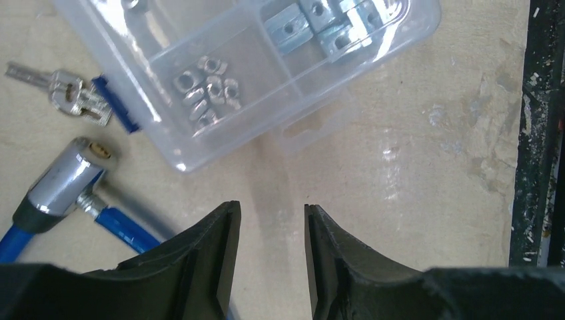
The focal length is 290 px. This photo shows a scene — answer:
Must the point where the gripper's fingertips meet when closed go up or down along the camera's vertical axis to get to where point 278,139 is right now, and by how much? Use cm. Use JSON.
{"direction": "up", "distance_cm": 3.8}

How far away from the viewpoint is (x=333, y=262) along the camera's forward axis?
2.90 inches

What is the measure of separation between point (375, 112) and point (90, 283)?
159 millimetres

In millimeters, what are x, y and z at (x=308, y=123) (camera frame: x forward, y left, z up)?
(169, -13, 22)

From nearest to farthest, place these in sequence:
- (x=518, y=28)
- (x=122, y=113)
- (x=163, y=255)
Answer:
(x=163, y=255) → (x=122, y=113) → (x=518, y=28)

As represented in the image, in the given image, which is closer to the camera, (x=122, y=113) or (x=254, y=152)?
(x=122, y=113)

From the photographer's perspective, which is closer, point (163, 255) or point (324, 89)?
point (163, 255)

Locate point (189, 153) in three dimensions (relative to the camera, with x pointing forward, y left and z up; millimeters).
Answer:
(162, 55, 5)

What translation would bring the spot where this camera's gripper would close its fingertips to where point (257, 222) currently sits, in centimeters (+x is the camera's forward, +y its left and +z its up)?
(3.6, 1.1, -1.5)

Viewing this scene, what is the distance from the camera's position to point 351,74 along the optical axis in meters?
0.162

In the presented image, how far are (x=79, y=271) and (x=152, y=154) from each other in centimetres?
9.8

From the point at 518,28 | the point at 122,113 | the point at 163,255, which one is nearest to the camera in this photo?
the point at 163,255

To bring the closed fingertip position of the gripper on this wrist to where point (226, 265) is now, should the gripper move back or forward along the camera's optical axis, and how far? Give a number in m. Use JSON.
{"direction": "back", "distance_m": 0.040}

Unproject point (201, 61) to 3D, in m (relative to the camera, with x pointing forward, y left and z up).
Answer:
(0.158, 0.047, 0.055)

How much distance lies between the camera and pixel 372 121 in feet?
0.559

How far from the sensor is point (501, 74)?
0.547 ft

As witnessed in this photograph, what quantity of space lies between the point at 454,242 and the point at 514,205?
48mm

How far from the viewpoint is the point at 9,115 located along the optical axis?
0.161m

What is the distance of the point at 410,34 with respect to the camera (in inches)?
6.02

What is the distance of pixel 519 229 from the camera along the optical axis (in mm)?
198

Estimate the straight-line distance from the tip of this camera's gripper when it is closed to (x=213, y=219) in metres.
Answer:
0.043

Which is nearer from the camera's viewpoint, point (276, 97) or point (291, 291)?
point (276, 97)

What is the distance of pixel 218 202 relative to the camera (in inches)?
7.07

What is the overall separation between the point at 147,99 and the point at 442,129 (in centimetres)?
17.0

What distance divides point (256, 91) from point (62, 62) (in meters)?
0.107

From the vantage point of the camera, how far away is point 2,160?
0.551 ft

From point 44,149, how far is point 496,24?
0.269 m
